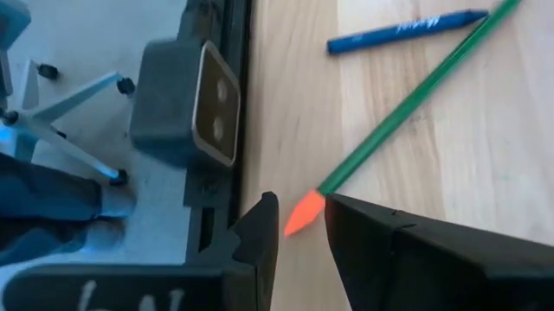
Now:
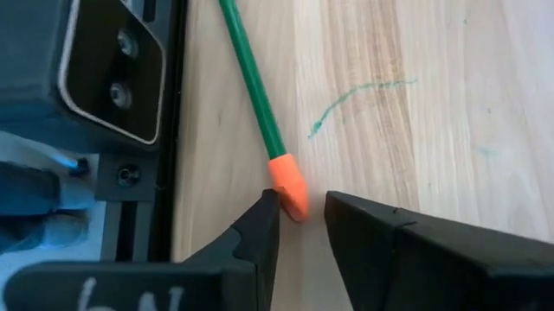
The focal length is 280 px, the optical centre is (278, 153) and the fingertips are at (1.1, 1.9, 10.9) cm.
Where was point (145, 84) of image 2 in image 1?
[230, 117]
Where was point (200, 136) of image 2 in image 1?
[264, 157]
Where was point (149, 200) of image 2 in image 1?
[224, 207]
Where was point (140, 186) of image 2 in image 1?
[218, 196]
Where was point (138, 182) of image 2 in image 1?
[216, 193]
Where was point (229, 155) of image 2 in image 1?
[288, 172]
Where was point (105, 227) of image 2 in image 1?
[190, 228]
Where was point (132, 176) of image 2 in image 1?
[212, 188]
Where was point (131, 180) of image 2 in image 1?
[211, 191]
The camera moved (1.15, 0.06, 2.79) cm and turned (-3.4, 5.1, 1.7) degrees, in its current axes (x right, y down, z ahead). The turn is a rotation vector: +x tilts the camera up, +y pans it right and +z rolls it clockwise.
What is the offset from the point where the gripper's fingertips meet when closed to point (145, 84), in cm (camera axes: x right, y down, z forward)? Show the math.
Match in image 1: (230, 117)
Lens distortion: small
With the camera's turn undone = (230, 117) rotated by (3.4, -5.1, -1.7) degrees = (202, 101)
Shift in x = 202 - 145 = 57 px
Pixels from centre = 202 - 278 = -76 px
Depth = (focal length * move right - pixels from centre * move ahead) / shift = (280 * 1.15 - (-76) * 2.79) / 57 = (322 - (-212.04)) / 57 = 534.04 / 57 = 9.4 cm
Right of the camera = (x - centre x) * depth / focal length = (145 - 278) * 9.4 / 280 = -4.5 cm
Down from the camera = (y - centre y) * depth / focal length = (84 - 153) * 9.4 / 280 = -2.3 cm
From the fingertips = (right, down, depth) - fingertips = (-4.5, -2.3, 9.4) - (1.1, 1.9, 10.9) = (-5.6, -4.2, -1.5) cm
Between the fingers? no
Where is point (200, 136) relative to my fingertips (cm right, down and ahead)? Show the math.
Match in image 1: (264, 157)
Lens distortion: small
With the camera's turn undone = (264, 157) rotated by (3.4, -5.1, -1.7) degrees = (239, 141)
Shift in x = 239 - 200 = 39 px
Pixels from centre = 239 - 278 = -39 px
Depth = (focal length * move right - pixels from centre * move ahead) / shift = (280 * 1.15 - (-39) * 2.79) / 39 = (322 - (-108.81)) / 39 = 430.81 / 39 = 11.0 cm
Right of the camera = (x - centre x) * depth / focal length = (200 - 278) * 11.0 / 280 = -3.1 cm
Down from the camera = (y - centre y) * depth / focal length = (136 - 153) * 11.0 / 280 = -0.7 cm
From the fingertips = (right, down, depth) - fingertips = (-3.1, -0.7, 11.0) - (1.1, 1.9, 10.9) = (-4.2, -2.6, 0.1) cm
Between the fingers? no
